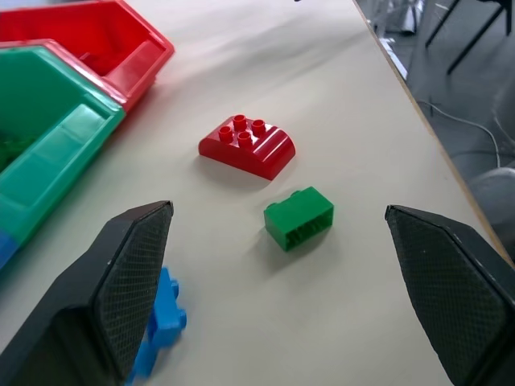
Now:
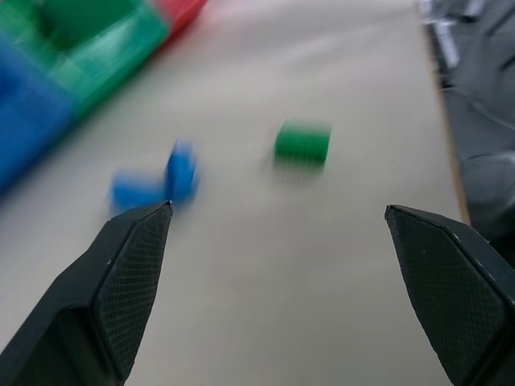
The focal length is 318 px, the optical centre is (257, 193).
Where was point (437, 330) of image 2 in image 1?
on the gripper
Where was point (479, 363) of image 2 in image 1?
on the gripper
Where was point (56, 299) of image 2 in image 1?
on the gripper
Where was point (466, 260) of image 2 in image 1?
on the gripper
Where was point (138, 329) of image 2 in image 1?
on the gripper
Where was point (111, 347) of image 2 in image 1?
on the gripper
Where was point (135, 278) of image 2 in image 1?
on the gripper
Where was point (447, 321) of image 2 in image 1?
on the gripper
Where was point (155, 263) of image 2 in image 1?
on the gripper
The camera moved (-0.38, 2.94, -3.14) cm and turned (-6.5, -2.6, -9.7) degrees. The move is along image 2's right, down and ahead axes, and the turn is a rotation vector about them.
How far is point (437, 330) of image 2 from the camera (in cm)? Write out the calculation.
Match in image 1: it moves with the camera, so can't triangulate
Depth by eye: about 7.3 cm
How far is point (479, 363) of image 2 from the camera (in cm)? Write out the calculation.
Match in image 1: it moves with the camera, so can't triangulate
Depth by eye: about 6.0 cm
